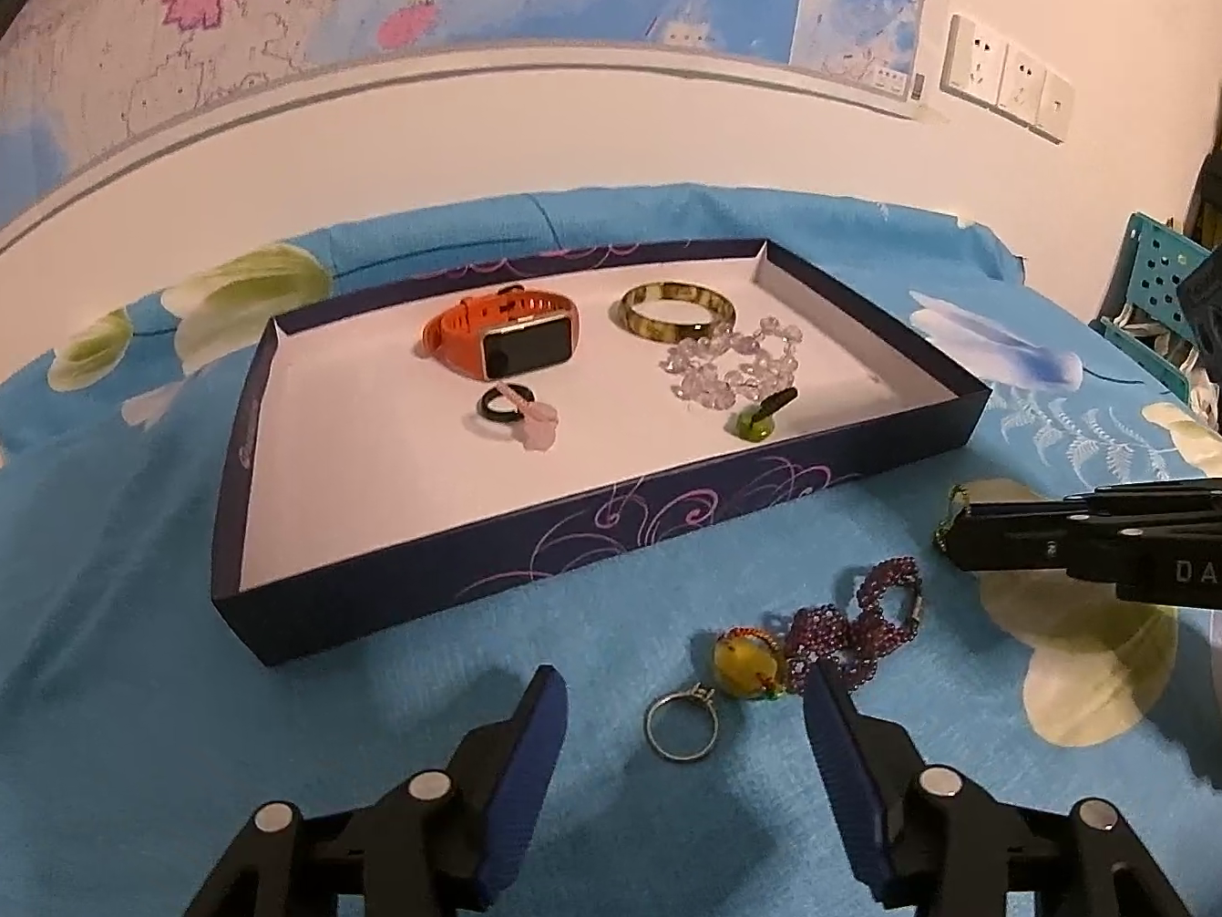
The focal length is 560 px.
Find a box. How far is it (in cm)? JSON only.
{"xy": [373, 507], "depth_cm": 17.2}
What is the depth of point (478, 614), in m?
0.15
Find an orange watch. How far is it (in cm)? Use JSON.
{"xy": [515, 330], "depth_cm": 21.8}
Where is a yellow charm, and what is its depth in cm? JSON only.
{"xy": [748, 659], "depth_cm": 14.5}
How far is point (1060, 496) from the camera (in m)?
0.23
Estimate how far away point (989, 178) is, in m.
0.47
